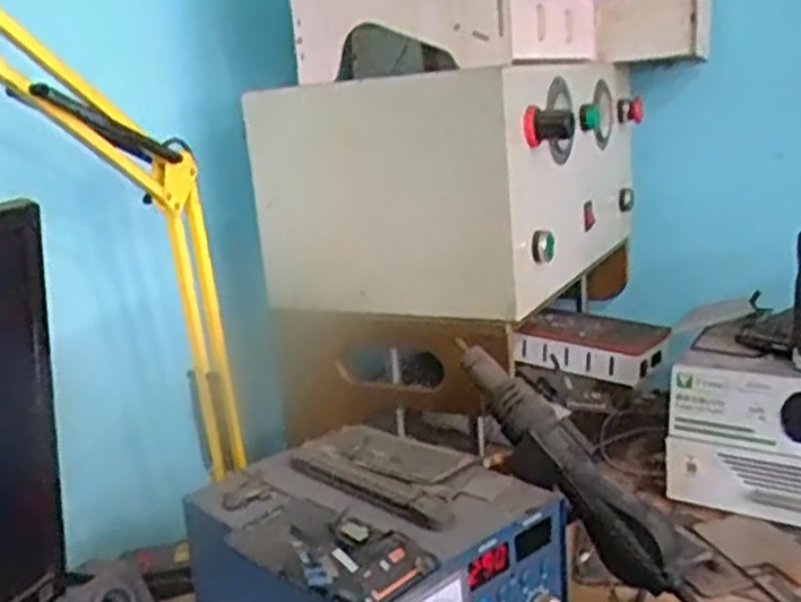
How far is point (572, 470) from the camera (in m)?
0.61
